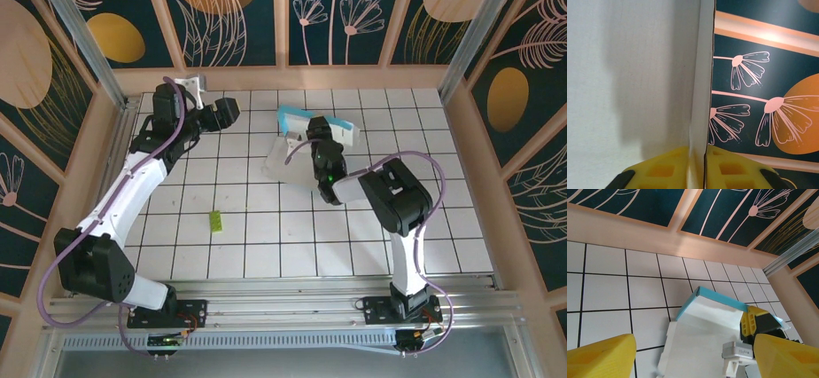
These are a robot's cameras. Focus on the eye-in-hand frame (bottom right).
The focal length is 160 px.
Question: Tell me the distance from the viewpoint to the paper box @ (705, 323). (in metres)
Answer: roughly 0.454 metres

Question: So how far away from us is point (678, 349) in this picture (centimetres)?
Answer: roughly 38.9 centimetres

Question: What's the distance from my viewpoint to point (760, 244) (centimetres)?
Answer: roughly 64.4 centimetres

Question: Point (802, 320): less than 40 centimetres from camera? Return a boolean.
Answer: false

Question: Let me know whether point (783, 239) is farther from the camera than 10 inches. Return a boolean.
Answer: true

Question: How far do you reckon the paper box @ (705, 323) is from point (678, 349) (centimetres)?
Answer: roughly 10.9 centimetres

